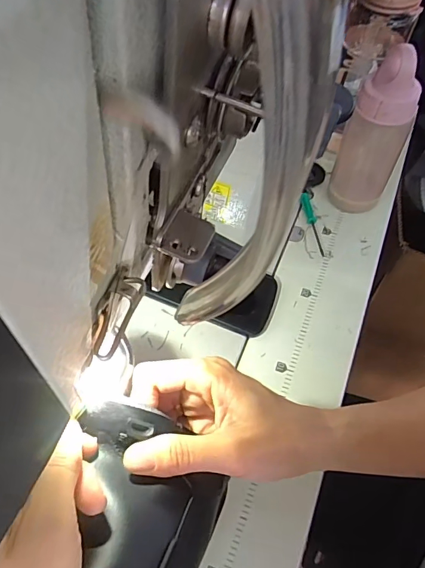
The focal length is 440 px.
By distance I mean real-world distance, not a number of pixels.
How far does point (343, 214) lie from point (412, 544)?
0.401 meters

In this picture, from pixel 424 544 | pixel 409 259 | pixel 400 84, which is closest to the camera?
pixel 400 84

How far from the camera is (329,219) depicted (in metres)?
0.567

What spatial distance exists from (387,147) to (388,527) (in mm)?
456

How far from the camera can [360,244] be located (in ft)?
1.780

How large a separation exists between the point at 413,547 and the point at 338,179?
0.451m

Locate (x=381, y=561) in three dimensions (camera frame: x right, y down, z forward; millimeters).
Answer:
(194, 314, 489)

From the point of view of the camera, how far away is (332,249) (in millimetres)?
546

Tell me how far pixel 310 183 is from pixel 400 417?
1.201 ft

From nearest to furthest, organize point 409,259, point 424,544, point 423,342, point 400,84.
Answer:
point 400,84
point 424,544
point 409,259
point 423,342

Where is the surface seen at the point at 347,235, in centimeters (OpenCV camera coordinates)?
(17.2, -6.1, 55.2)

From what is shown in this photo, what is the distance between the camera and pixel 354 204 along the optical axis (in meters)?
0.561

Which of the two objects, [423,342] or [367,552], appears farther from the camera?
[423,342]

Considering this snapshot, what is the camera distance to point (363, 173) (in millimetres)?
560

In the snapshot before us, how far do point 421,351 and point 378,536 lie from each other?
428 mm

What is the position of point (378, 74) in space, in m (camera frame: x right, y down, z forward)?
(0.170, -0.213, 0.445)

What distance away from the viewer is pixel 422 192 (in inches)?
30.76

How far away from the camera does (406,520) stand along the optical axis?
1.693ft

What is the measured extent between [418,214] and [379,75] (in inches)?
16.45

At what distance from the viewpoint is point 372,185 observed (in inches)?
22.00

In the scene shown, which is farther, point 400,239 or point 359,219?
point 400,239

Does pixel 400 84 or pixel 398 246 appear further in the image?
pixel 398 246
